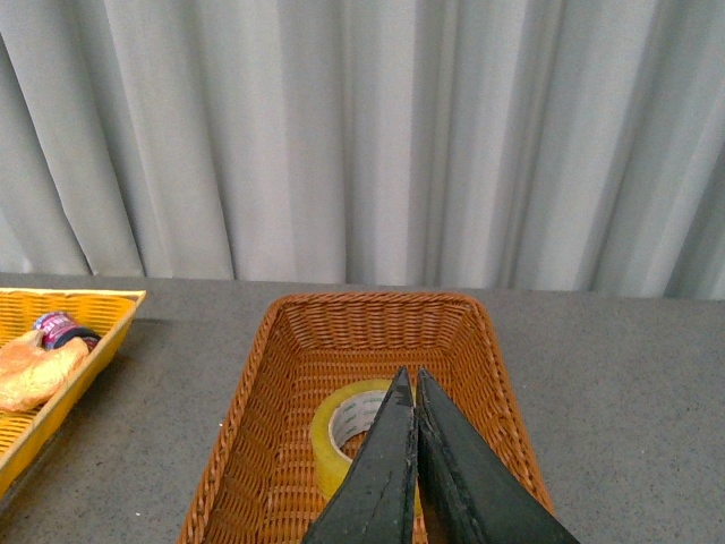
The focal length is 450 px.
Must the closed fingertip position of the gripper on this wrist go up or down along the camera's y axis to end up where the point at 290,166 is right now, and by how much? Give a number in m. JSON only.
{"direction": "up", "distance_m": 0.167}

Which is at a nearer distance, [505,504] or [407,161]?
[505,504]

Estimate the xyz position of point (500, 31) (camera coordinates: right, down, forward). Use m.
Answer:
(0.158, -0.284, 0.516)

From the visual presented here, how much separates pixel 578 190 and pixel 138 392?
1.951 feet

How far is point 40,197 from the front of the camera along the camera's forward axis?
626 millimetres

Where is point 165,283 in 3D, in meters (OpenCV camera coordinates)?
(-0.302, 0.010, 0.687)

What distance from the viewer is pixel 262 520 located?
0.352 meters

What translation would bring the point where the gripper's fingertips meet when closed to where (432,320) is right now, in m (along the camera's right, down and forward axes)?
(0.072, 0.027, 0.427)

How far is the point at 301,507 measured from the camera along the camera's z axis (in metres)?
0.361

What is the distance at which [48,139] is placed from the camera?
0.569 metres

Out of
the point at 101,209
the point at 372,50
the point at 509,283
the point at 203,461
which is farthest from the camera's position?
the point at 509,283

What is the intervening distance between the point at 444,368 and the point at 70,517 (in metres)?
0.369

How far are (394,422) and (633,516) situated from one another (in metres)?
0.400

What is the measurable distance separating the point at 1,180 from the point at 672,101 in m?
0.886

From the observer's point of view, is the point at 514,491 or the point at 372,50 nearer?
the point at 514,491

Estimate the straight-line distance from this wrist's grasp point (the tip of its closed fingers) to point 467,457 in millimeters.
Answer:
31

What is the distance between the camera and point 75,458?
418 millimetres

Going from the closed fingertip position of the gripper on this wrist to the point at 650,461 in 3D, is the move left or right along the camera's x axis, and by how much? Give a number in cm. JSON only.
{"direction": "right", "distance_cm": 25.8}

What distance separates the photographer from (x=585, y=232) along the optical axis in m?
0.622

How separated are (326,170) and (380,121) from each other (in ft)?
0.307

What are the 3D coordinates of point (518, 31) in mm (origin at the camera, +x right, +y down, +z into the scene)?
(175, -278, 505)

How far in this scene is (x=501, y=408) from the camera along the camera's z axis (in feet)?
1.270

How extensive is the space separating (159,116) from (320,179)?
21.1 centimetres

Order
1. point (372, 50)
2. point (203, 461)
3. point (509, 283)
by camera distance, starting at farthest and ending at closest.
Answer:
point (509, 283) > point (372, 50) > point (203, 461)

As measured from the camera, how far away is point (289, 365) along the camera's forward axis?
0.494m

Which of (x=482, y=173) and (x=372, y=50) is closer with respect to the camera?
(x=372, y=50)

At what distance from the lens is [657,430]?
44.4cm
